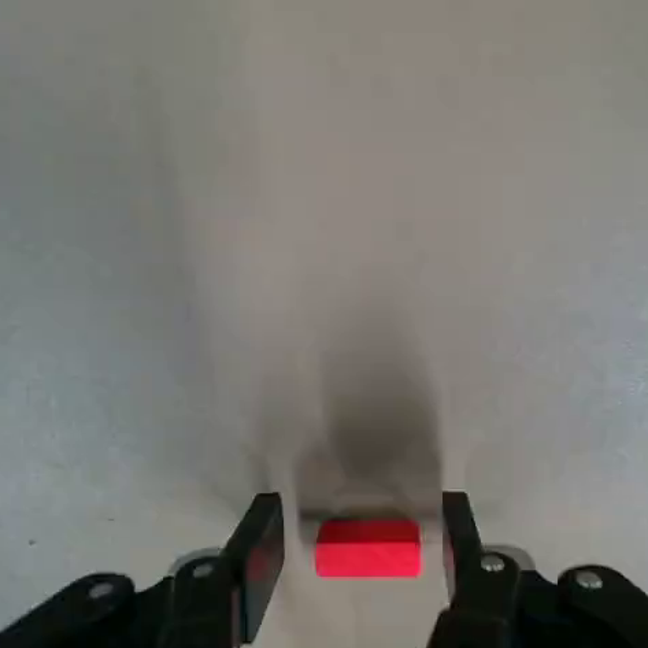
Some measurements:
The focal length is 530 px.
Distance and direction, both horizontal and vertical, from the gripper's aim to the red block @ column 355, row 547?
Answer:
0.1 inches to the left, 0.3 inches down
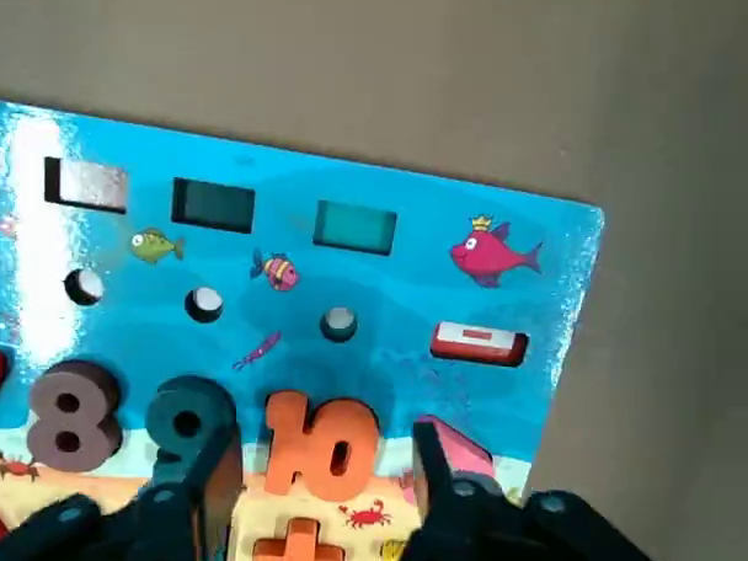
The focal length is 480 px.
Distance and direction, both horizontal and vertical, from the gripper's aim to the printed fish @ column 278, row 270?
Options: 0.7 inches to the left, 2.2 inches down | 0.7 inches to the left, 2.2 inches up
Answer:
0.7 inches to the left, 2.2 inches up
